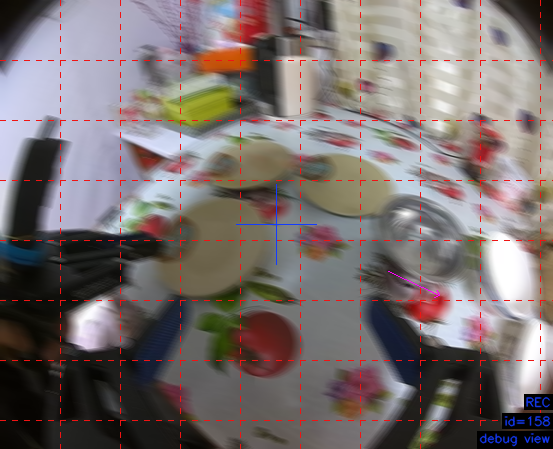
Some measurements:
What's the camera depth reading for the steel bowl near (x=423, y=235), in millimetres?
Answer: 236 mm.
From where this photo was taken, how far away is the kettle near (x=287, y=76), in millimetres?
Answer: 392 mm.
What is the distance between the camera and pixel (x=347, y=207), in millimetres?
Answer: 273 mm.
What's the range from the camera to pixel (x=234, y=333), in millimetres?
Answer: 193 mm.
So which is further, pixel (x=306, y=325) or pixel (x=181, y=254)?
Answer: Pixel (x=181, y=254).
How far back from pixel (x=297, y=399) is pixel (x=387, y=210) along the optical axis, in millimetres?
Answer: 78 mm.
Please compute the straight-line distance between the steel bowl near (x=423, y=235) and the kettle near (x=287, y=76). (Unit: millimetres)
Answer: 435 mm.
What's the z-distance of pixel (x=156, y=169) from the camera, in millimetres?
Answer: 863 mm.
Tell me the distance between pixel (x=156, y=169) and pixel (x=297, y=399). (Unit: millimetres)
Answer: 1034 mm.
